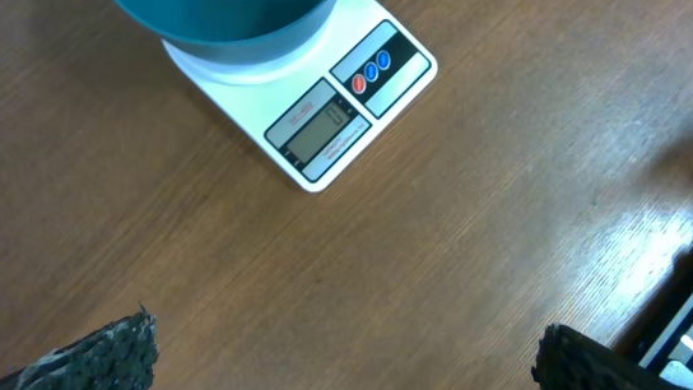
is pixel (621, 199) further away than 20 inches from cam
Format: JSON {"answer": false}
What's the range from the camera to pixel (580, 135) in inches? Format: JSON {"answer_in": 13.8}
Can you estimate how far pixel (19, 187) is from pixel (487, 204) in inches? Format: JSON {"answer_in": 14.9}
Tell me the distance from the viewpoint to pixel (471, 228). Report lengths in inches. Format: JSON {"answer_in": 13.1}
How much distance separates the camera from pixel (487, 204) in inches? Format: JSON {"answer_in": 13.3}
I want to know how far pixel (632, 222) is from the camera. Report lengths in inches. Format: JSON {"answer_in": 13.3}
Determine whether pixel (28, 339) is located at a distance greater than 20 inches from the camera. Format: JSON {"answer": false}
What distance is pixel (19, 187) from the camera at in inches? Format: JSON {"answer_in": 13.1}
